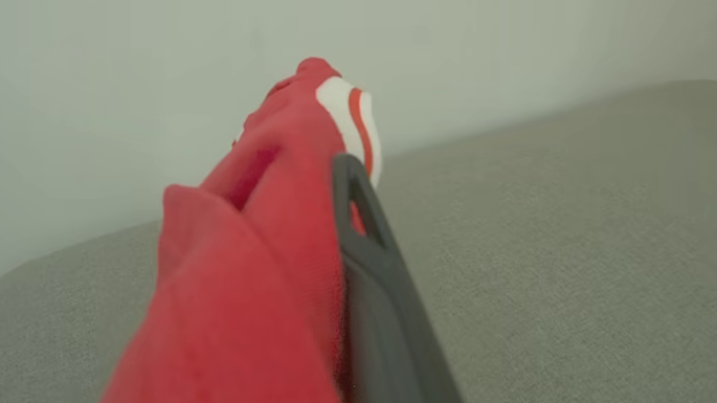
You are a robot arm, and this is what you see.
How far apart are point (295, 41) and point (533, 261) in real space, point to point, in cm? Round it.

25 cm.

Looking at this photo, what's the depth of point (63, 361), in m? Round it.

0.26 m.

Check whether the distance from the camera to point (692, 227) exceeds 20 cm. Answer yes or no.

Yes.

